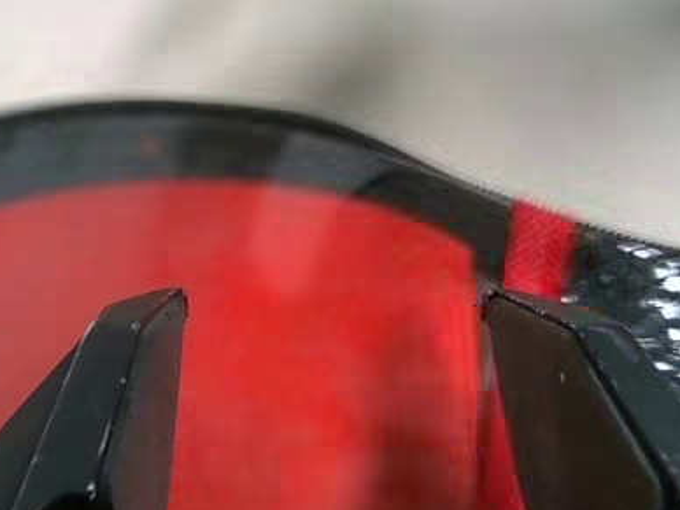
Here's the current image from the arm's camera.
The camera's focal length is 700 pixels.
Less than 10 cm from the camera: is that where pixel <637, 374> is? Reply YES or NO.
YES
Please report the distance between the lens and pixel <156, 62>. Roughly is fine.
25 cm
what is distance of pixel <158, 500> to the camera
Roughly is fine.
8 cm
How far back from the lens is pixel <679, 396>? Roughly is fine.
7 cm
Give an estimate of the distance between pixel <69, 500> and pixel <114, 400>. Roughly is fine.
1 cm
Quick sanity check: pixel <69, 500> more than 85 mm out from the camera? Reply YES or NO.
NO
